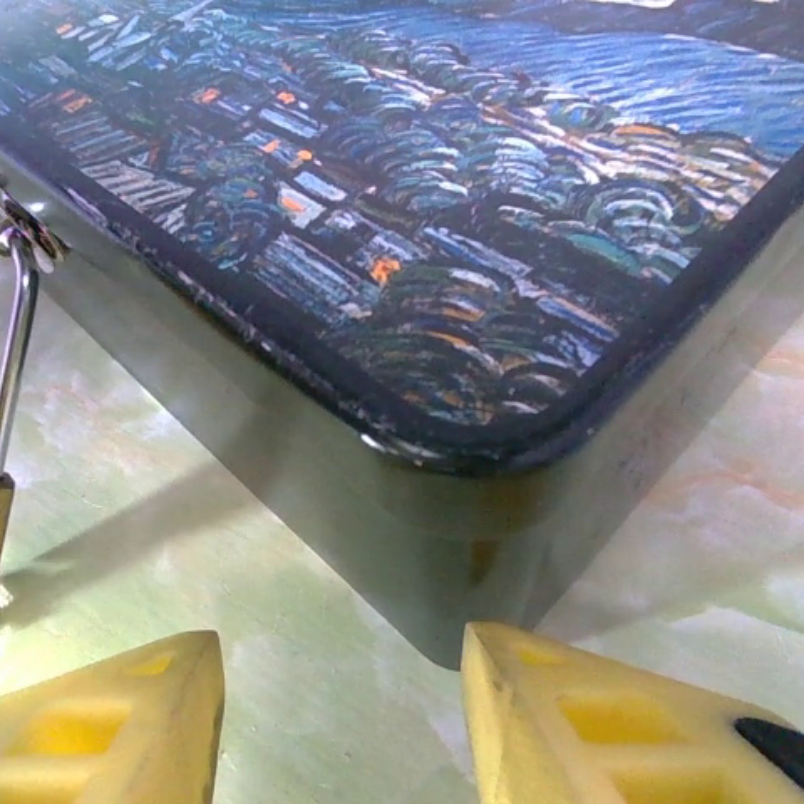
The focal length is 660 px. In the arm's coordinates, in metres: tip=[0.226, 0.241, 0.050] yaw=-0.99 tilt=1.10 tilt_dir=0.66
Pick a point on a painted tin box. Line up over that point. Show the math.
Painted tin box: at (427, 201)
Going straight down, the gripper lands at: (376, 719)
Offset right in the picture ≈ 0.020 m
Offset up in the picture ≈ 0.037 m
Picture right, in the arm's axes = (cos(yaw), sin(yaw)) = (cos(-0.99), sin(-0.99)) = (0.549, -0.836)
Picture up, in the arm's axes = (-sin(yaw), cos(yaw)) = (0.836, 0.549)
Move = offset right * picture right + offset up * picture up = 0.020 * (0.549, -0.836) + 0.037 * (0.836, 0.549) = (0.042, 0.004) m
Goal = tip + move = (0.226, 0.241) + (0.042, 0.004) = (0.268, 0.245) m
Length of the move = sqrt(0.042^2 + 0.004^2) = 0.042 m
Lined up to begin with (within 0.02 m)? 0.042 >= 0.02, so no
